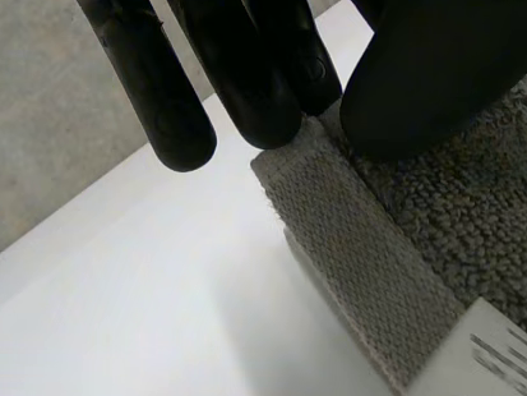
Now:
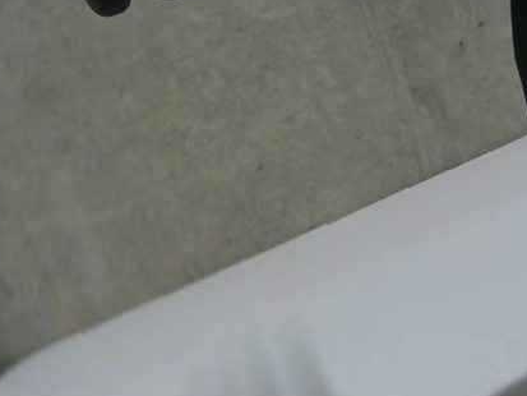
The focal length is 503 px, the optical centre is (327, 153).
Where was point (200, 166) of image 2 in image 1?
[97, 41]
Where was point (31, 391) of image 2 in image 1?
[2, 284]
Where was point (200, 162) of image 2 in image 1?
[96, 37]
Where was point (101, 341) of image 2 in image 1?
[54, 228]
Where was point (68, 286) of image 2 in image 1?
[3, 190]
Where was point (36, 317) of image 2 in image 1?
out of view
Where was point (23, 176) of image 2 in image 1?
out of view
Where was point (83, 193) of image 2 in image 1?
out of view
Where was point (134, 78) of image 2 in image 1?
out of view
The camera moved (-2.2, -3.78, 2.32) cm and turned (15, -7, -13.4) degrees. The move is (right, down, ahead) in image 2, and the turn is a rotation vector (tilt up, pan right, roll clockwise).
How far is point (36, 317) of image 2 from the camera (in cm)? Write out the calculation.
In image 1: out of view, so can't triangulate
Depth: about 56.1 cm
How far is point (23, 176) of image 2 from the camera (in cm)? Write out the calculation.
In image 1: out of view, so can't triangulate
Depth: about 54.4 cm
